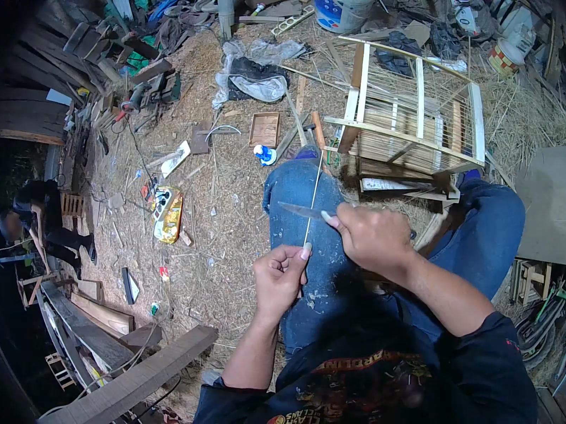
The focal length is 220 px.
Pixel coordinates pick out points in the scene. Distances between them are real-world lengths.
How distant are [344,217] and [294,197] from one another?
3.31 inches

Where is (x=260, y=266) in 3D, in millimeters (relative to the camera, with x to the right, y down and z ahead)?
(-33, 80, 313)

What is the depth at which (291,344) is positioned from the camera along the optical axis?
1.428ft

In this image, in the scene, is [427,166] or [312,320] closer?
[312,320]

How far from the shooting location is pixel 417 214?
2.307ft

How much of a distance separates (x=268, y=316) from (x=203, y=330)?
772mm

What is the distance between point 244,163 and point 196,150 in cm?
26.4

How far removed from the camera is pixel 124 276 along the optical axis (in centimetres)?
115.3

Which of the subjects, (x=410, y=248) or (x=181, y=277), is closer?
(x=410, y=248)

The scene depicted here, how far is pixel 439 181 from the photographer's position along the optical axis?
542 millimetres

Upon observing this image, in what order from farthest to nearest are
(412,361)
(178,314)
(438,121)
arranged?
(178,314), (438,121), (412,361)

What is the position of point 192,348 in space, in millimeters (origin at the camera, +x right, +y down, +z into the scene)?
(-382, 547, 706)

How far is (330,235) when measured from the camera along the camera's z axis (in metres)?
0.339

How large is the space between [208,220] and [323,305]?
746 mm

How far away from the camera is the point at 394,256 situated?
0.880ft

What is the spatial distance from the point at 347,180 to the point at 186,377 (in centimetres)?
143.9

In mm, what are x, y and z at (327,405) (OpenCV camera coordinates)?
(54, 263, 205)

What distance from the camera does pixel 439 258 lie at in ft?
1.267

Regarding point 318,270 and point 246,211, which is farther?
point 246,211

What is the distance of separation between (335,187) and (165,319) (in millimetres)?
1221

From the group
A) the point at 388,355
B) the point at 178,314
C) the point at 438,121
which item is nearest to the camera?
the point at 388,355

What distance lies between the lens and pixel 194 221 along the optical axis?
981mm

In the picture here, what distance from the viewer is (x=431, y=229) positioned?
681mm
